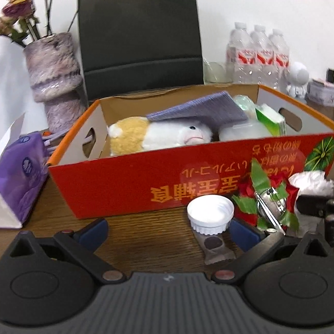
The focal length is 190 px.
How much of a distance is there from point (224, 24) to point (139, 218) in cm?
53.2

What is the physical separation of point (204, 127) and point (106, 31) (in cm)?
30.4

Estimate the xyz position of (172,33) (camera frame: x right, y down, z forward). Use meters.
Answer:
(0.011, -0.276, 0.325)

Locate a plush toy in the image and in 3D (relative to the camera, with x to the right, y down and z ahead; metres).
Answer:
[160,135], at (-0.007, -0.034, 0.203)

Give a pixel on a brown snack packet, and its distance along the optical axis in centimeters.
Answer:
(216, 247), 14.0 centimeters

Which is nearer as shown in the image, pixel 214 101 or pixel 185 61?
pixel 214 101

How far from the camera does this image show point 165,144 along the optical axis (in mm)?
201

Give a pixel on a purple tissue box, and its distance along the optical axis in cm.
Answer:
[6,190], 15.7 cm

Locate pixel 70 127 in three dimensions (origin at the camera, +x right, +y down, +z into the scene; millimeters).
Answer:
(-232, -97, 412)

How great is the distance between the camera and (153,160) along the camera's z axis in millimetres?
149

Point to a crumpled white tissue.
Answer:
(310,182)

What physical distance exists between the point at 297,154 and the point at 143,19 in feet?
1.224

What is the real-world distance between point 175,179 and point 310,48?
71.1 centimetres

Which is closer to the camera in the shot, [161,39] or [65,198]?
[65,198]

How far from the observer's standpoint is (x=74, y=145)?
0.679 feet

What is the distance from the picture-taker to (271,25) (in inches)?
15.71

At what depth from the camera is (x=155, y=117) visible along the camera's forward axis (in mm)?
208

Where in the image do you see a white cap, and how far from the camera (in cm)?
(210, 214), 15.7 cm

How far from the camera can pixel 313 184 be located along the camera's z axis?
149 millimetres

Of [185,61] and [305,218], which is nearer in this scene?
[305,218]

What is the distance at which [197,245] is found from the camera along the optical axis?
0.498 ft

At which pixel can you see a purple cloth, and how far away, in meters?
(204, 108), 0.196 meters

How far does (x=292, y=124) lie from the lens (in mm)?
265
